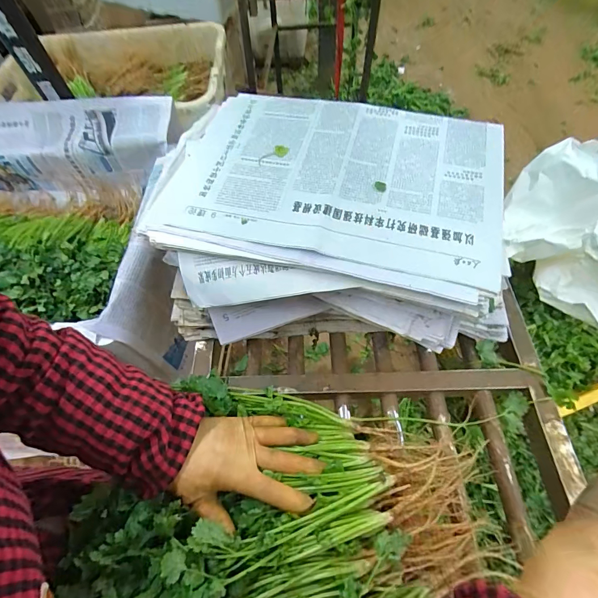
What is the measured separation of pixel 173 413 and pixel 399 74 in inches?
94.91

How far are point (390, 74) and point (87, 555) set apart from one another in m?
2.503

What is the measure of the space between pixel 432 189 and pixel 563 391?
2.678 feet

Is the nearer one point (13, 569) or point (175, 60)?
point (13, 569)

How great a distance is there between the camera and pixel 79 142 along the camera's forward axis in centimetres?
69.2

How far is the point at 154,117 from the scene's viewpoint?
670 mm

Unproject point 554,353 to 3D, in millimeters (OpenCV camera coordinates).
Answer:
(695, 148, 972)

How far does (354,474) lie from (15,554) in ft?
0.882

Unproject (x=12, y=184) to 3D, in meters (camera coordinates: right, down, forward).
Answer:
(-0.627, -0.250, 0.781)

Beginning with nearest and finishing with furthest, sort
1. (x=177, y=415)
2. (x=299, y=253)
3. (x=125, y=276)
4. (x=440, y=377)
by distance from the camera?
1. (x=177, y=415)
2. (x=299, y=253)
3. (x=440, y=377)
4. (x=125, y=276)

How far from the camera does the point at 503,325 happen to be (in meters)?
0.462

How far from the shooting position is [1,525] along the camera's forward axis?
0.722 ft

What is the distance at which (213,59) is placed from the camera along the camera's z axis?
1.013m

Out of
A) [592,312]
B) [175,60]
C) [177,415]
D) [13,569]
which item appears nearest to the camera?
[13,569]

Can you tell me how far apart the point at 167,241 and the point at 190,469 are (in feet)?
0.817

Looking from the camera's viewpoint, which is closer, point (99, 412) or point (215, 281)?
point (99, 412)

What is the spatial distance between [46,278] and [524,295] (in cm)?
120.8

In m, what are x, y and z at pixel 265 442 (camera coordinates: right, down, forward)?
(-0.036, 0.152, 0.378)

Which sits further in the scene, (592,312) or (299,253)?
(592,312)

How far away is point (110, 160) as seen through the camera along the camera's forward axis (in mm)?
703

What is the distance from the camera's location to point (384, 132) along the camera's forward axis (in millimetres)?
485

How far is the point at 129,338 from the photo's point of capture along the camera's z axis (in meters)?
0.514

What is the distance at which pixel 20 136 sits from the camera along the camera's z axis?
72.7cm
